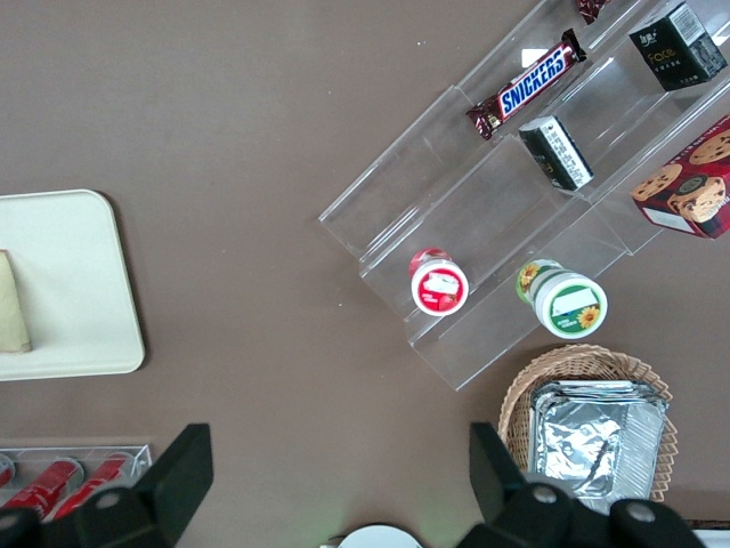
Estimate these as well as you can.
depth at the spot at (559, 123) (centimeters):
42.2
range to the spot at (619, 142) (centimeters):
54.7
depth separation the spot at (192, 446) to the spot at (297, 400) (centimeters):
53.5
